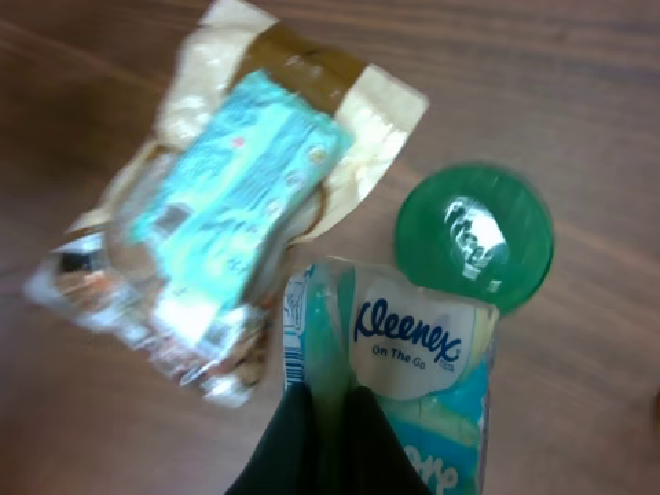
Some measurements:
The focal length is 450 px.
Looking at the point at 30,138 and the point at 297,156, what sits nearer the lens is the point at 297,156.
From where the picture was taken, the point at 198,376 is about 27.7 cm away.
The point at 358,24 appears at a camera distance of 27.6 cm.
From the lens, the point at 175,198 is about 24.8 cm away.
